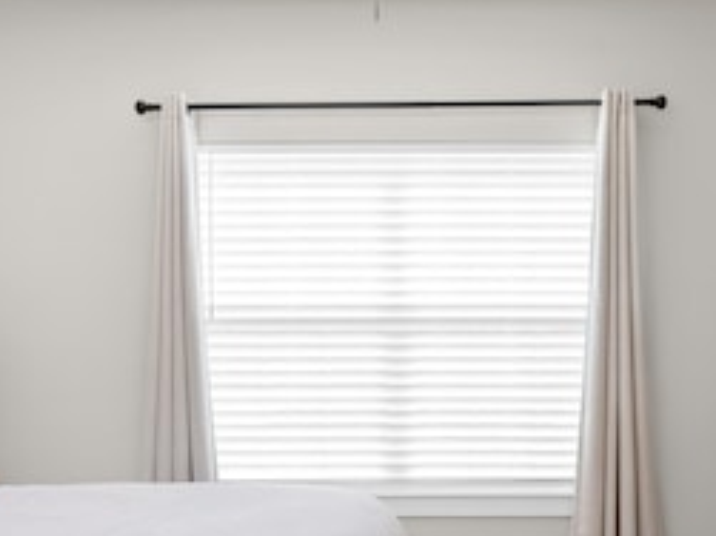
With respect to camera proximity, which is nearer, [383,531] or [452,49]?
[383,531]

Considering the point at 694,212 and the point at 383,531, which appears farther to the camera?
the point at 694,212

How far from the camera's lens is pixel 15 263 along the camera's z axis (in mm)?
4122

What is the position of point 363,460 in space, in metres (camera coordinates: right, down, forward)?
(0.03, 0.81, 4.04)

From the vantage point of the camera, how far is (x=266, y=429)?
160 inches

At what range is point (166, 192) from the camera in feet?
13.1

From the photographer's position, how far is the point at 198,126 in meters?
4.14

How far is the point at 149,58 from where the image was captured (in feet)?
13.6

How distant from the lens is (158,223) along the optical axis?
13.1 ft

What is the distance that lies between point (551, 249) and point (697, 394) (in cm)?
84

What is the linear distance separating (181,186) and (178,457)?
108cm

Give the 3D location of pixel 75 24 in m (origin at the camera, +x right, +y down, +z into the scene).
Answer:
(-1.16, -0.99, 4.17)

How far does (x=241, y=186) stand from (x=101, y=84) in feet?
2.33

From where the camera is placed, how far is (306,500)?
8.59 ft

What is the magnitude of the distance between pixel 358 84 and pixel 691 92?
4.49ft

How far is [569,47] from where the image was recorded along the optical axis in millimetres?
4109

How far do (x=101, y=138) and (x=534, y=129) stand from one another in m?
1.79

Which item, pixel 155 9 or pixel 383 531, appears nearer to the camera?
pixel 383 531

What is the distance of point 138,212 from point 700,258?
232 centimetres

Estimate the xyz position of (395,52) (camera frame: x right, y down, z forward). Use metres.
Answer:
(0.16, -0.88, 4.12)

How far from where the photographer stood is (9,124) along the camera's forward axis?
4.16 metres
